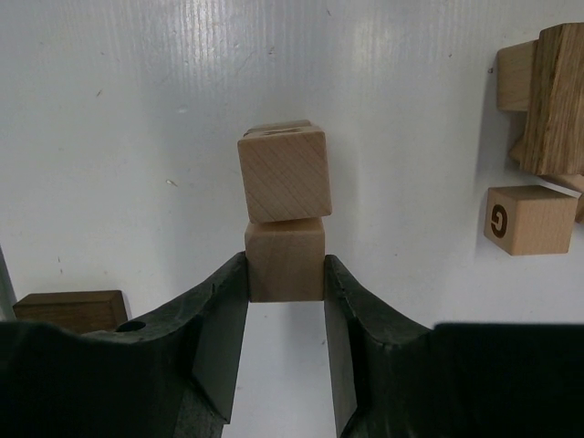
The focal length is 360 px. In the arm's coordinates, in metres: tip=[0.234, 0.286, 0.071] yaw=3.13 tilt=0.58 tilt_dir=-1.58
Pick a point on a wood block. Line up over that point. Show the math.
Wood block: pixel (285, 250)
Going straight down, the gripper lands at: (286, 261)
Gap right in the image ≈ 0.001 m
Gap up in the image ≈ 0.011 m
Image right, in the arm's axes = (cos(yaw), sin(yaw)) = (cos(3.13), sin(3.13)) = (-1.000, 0.012)
Image up, in the arm's axes = (-sin(yaw), cos(yaw)) = (-0.012, -1.000)
Move = gap right * image right + gap up * image up = 0.001 * (-1.000, 0.012) + 0.011 * (-0.012, -1.000) = (-0.001, -0.011) m
New position = tip + move = (0.234, 0.286) + (-0.001, -0.011) = (0.233, 0.275) m
Length of the move = sqrt((-0.001)^2 + (-0.011)^2) = 0.011 m
Lined up before the move (within 0.02 m)? 0.011 < 0.02, so yes
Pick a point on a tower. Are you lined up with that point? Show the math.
Tower: pixel (283, 173)
Going straight down, the gripper lands at: (286, 261)
Gap right in the image ≈ 0.001 m
Gap up in the image ≈ 0.039 m
Image right, in the arm's axes = (cos(yaw), sin(yaw)) = (cos(3.13), sin(3.13)) = (-1.000, 0.012)
Image up, in the arm's axes = (-sin(yaw), cos(yaw)) = (-0.012, -1.000)
Move = gap right * image right + gap up * image up = 0.001 * (-1.000, 0.012) + 0.039 * (-0.012, -1.000) = (-0.001, -0.039) m
New position = tip + move = (0.234, 0.286) + (-0.001, -0.039) = (0.233, 0.247) m
Length of the move = sqrt((-0.001)^2 + (-0.039)^2) = 0.039 m
Lined up (within 0.02 m)? 0.039 >= 0.02, so no
